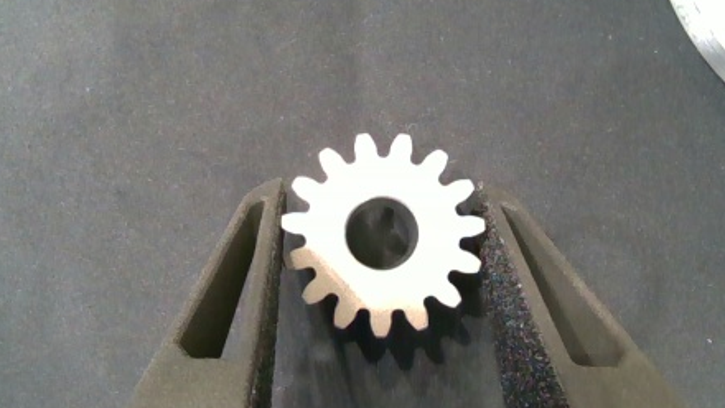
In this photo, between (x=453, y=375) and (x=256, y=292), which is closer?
(x=256, y=292)

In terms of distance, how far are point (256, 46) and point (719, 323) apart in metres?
0.137

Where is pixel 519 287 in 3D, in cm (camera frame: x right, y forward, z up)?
(2.7, 9.3, -1.4)

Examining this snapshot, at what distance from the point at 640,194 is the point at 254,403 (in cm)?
11.3

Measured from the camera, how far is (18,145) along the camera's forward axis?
0.448 ft

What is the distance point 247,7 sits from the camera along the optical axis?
0.463 feet

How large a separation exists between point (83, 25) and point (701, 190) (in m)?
0.167

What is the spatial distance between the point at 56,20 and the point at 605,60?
14.5cm

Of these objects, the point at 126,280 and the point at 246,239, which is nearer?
the point at 246,239

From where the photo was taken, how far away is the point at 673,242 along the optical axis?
13.8 centimetres

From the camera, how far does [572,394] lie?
0.074 m

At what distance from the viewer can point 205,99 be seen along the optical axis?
0.455ft

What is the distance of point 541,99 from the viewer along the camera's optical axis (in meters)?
0.141

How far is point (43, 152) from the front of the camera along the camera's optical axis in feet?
0.448

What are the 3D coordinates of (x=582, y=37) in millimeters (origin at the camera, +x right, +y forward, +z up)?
(57, 142, 43)

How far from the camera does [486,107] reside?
0.140 meters

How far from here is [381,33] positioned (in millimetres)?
141

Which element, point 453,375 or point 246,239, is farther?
point 453,375

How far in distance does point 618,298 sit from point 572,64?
6.1 centimetres

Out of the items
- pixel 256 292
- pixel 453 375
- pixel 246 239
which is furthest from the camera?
pixel 453 375

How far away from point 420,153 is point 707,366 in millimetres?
89

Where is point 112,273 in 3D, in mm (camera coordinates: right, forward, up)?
(-65, 134, -18)

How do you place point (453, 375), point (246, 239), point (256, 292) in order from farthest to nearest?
point (453, 375) → point (246, 239) → point (256, 292)
